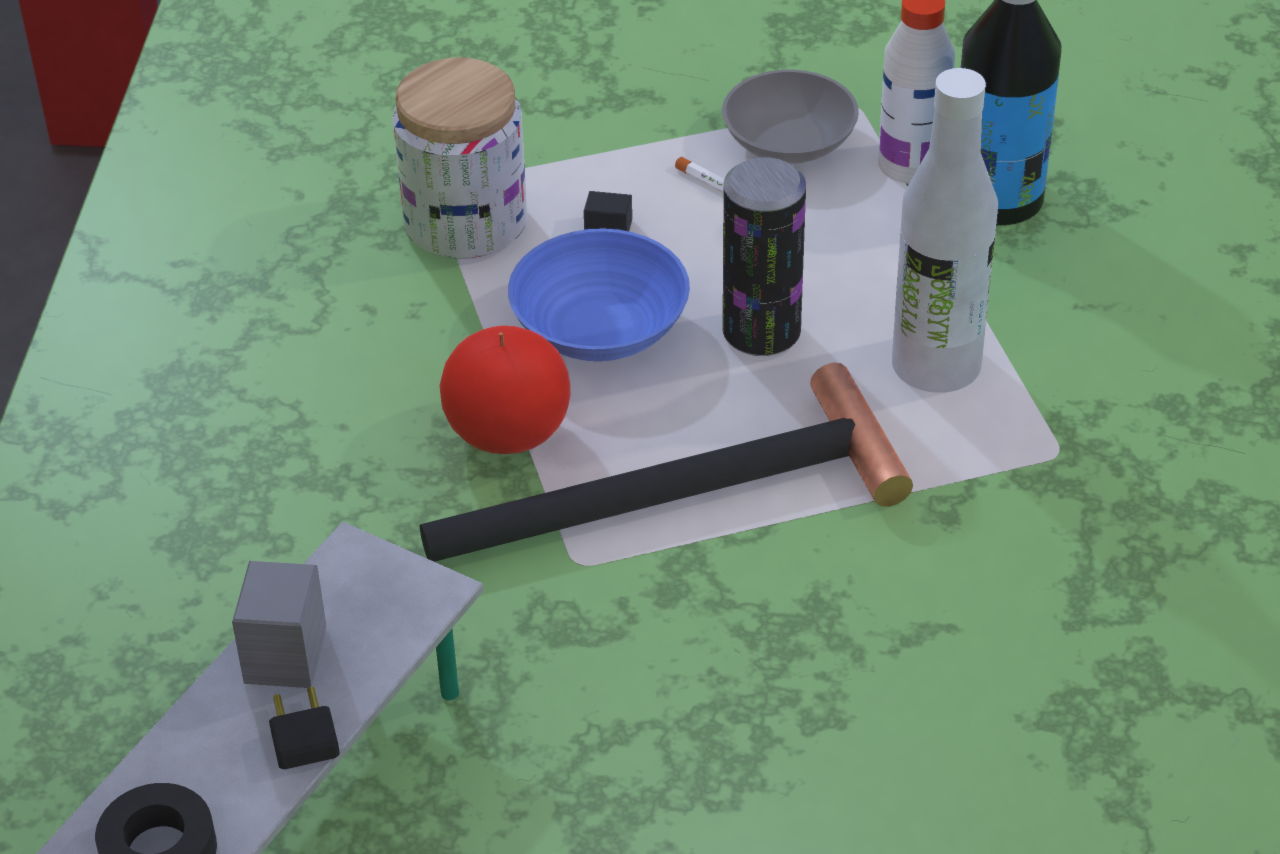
estimated depth of the bowl near (790, 115) (m) ... 1.93
the jar near (460, 158) depth value (m) ... 1.75
far object pixel (780, 126) vs pixel (758, 183) ... pixel (780, 126)
